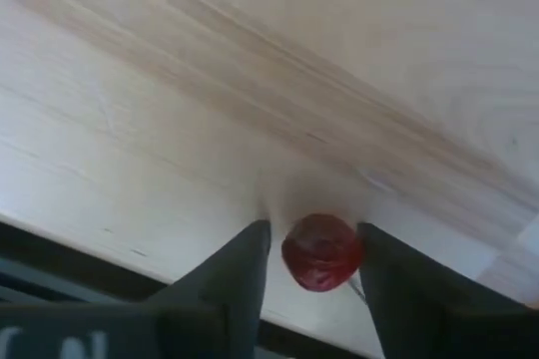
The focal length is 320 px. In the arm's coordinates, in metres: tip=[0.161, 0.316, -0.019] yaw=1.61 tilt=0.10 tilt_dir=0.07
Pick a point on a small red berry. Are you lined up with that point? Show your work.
Small red berry: at (320, 252)
Spot straight below the gripper: (316, 234)
Error right in the picture ≈ -0.001 m
Error up in the picture ≈ 0.007 m, after correcting for the viewing angle (in raw pixels, the point is below the landing spot)
Picture right, in the arm's axes = (cos(yaw), sin(yaw)) = (cos(1.61), sin(1.61)) = (-0.039, 0.999)
Picture up, in the arm's axes = (-sin(yaw), cos(yaw)) = (-0.999, -0.039)
Move = error right × picture right + error up × picture up = -0.001 × (-0.039, 0.999) + 0.007 × (-0.999, -0.039) = (-0.007, -0.001) m
Goal = tip + move = (0.161, 0.316) + (-0.007, -0.001) = (0.154, 0.315) m
Length of the move = √((-0.007)² + (-0.001)²) = 0.007 m
Lined up (within 0.02 m)? 0.007 < 0.02, so yes
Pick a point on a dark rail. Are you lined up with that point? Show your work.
Dark rail: at (87, 290)
Spot straight below the gripper: (316, 234)
Error right in the picture ≈ -0.083 m
Error up in the picture ≈ -0.024 m
Picture right, in the arm's axes = (cos(yaw), sin(yaw)) = (cos(1.61), sin(1.61)) = (-0.039, 0.999)
Picture up, in the arm's axes = (-sin(yaw), cos(yaw)) = (-0.999, -0.039)
Move = error right × picture right + error up × picture up = -0.083 × (-0.039, 0.999) + (-0.024) × (-0.999, -0.039) = (0.027, -0.082) m
Goal = tip + move = (0.161, 0.316) + (0.027, -0.082) = (0.188, 0.234) m
Length of the move = √(0.027² + (-0.082)²) = 0.086 m
Lined up (within 0.02 m)? 0.086 ≥ 0.02, so no
